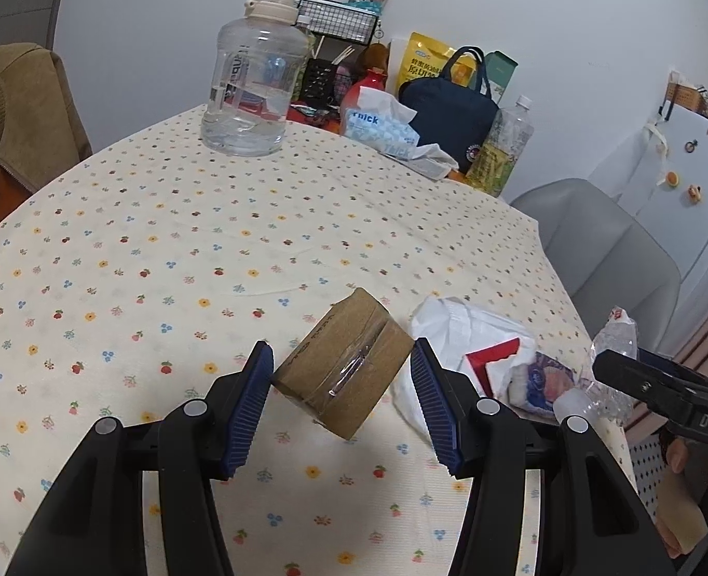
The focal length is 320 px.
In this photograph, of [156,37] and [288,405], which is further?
[156,37]

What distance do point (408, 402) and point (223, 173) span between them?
301 millimetres

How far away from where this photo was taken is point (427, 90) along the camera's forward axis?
0.576m

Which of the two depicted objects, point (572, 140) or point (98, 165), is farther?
point (572, 140)

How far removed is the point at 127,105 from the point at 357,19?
94.7 centimetres

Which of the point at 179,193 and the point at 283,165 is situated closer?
the point at 179,193

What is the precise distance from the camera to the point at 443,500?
150 mm

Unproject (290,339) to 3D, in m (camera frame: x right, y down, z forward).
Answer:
(-0.040, 0.033, 0.200)

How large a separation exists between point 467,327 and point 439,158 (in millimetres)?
534

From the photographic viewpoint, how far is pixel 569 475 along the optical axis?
0.050 m

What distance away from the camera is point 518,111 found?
513 mm

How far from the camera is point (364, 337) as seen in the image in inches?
4.38

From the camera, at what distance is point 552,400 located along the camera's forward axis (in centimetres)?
21.5

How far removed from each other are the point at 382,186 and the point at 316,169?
0.323ft

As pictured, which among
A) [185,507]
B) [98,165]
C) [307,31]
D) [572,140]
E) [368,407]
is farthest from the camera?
[572,140]

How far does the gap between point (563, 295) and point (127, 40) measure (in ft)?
4.978

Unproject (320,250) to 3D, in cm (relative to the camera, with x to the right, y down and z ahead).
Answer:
(-3.0, -3.3, 27.8)

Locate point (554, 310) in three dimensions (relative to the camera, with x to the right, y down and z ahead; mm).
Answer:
(257, 33, 350)

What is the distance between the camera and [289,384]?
0.098 meters

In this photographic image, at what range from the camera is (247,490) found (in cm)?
12.5

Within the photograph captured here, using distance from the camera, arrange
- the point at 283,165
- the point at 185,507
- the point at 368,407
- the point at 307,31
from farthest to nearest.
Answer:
1. the point at 307,31
2. the point at 283,165
3. the point at 368,407
4. the point at 185,507

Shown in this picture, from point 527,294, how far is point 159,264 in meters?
0.389

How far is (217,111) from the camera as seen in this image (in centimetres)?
32.9
